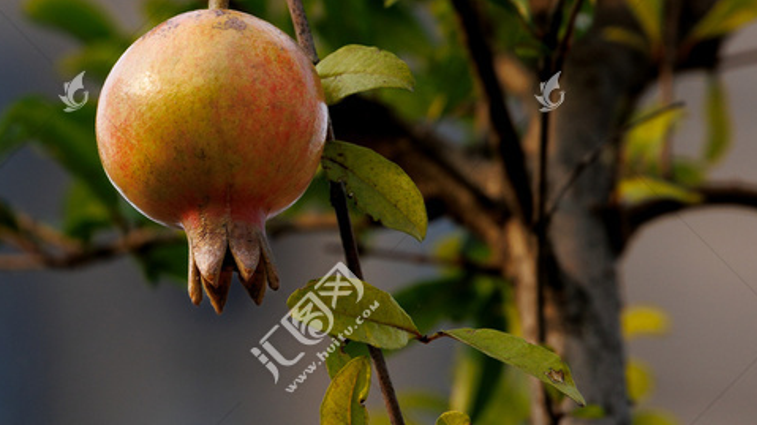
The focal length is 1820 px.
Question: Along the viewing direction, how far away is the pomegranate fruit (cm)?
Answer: 54.4

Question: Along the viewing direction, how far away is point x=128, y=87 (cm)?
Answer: 55.4

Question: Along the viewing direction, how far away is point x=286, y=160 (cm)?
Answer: 55.7

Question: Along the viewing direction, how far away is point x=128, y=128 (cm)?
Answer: 55.3

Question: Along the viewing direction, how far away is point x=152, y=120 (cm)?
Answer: 54.7

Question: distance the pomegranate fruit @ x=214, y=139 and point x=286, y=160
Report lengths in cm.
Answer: 2.5

